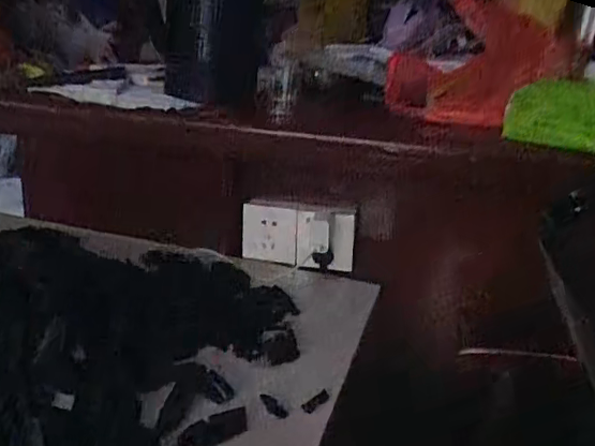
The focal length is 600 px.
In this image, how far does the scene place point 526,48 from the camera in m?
0.894

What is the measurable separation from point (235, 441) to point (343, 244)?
1.311 feet

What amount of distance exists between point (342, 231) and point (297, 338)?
22.2 centimetres

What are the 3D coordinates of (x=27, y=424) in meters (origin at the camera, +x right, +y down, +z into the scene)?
(-0.206, 0.153, 0.451)

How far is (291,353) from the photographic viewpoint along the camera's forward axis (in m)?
0.669

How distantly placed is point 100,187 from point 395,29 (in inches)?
22.28

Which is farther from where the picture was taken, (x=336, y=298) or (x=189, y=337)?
(x=336, y=298)

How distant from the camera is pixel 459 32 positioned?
1147 mm

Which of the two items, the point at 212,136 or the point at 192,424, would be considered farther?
the point at 212,136

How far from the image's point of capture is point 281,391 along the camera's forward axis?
597 mm

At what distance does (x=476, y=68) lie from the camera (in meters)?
0.850

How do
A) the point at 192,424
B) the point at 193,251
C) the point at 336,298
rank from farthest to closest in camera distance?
the point at 193,251 > the point at 336,298 > the point at 192,424

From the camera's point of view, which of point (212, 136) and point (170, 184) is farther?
point (170, 184)

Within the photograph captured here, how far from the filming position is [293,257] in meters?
0.918

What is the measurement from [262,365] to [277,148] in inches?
12.25

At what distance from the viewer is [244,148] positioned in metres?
0.823

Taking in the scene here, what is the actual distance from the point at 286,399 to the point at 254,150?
0.366m

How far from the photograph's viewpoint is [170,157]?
2.792 feet

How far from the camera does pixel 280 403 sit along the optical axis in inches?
22.87

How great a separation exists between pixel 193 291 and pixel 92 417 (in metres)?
0.278

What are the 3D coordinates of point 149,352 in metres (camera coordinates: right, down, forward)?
(-0.154, 0.135, 0.622)

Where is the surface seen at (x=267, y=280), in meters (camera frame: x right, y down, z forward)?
(-0.042, 0.080, 0.838)

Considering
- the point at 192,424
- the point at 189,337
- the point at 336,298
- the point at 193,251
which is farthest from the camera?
the point at 193,251
